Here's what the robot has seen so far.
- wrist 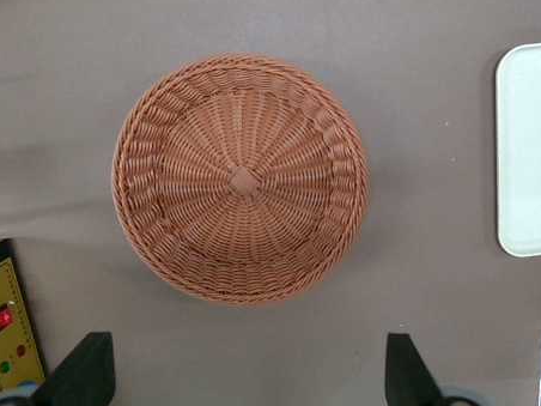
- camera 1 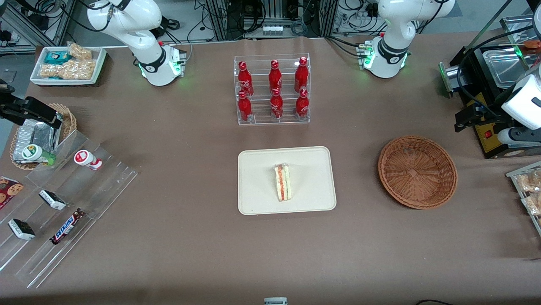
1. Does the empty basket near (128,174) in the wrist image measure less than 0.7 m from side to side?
Yep
